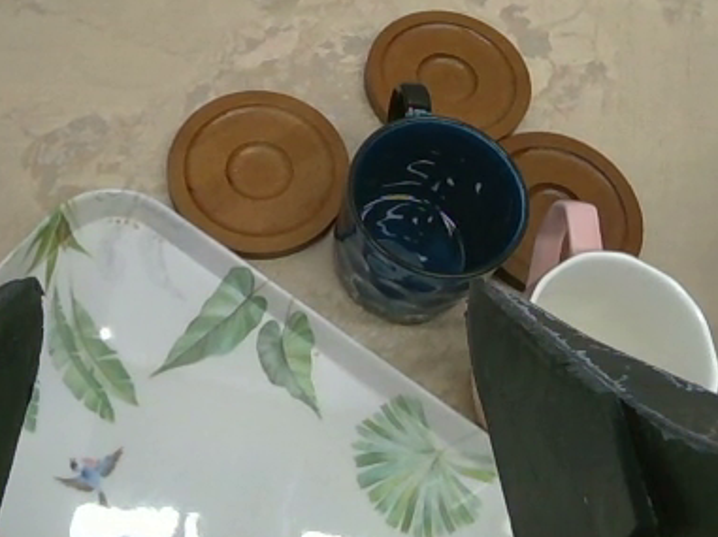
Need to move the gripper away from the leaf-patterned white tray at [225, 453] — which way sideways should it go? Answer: Right.
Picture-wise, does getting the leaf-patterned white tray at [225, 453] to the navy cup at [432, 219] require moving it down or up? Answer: Up.
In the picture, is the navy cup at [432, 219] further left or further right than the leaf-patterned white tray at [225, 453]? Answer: Right.
